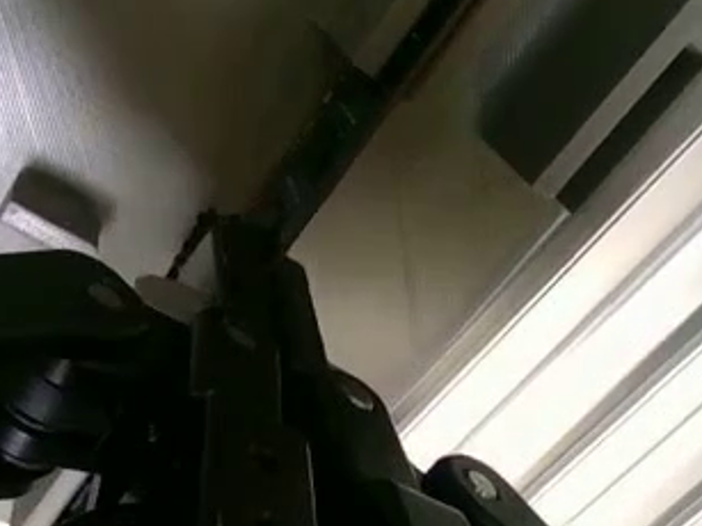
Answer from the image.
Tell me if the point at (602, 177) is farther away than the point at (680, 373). no
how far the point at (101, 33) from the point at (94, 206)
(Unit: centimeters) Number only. 3.0
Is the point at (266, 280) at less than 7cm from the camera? no
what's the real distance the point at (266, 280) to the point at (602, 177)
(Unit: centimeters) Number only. 5.6
